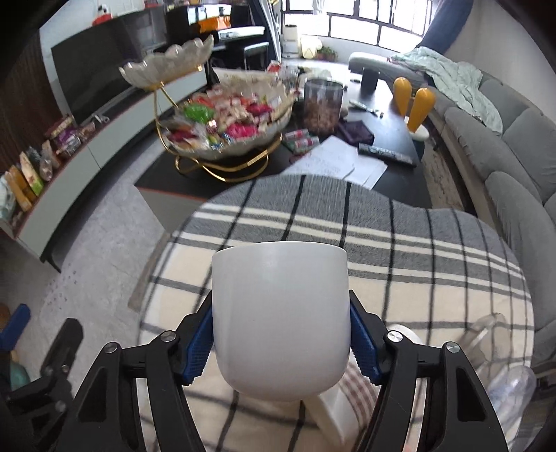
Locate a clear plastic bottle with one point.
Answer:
(500,375)

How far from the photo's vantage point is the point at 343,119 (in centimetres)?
53.2

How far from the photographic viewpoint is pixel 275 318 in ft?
0.243

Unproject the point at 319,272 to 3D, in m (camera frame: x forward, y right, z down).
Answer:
(0.081, 0.015, 0.013)

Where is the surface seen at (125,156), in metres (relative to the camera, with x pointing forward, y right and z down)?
(1.201, -1.160, -0.618)

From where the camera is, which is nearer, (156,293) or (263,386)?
(263,386)

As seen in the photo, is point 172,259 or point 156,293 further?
point 172,259

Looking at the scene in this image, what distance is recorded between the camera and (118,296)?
26.51 inches

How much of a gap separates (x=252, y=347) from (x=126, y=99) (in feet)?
5.952

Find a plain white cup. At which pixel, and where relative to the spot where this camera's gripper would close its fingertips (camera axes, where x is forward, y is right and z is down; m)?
(279, 312), offset (-0.055, -0.002, -0.010)

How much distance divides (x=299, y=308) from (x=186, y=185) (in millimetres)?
418

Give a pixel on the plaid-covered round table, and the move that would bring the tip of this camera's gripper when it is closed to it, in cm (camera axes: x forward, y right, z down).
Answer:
[400,264], offset (8.2, 13.1, -0.8)

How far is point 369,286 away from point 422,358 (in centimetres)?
14.3

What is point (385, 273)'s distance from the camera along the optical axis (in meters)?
0.207

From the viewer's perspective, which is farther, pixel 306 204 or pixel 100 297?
pixel 100 297

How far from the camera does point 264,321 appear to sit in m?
0.074

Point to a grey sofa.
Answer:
[504, 146]

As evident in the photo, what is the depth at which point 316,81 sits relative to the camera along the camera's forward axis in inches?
16.96

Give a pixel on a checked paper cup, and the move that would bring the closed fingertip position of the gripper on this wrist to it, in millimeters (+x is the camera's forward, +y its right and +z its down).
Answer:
[348, 400], offset (-34, 38, 58)

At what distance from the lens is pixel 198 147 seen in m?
0.336

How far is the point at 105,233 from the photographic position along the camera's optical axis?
0.846m

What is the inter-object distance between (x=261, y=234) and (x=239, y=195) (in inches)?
2.62
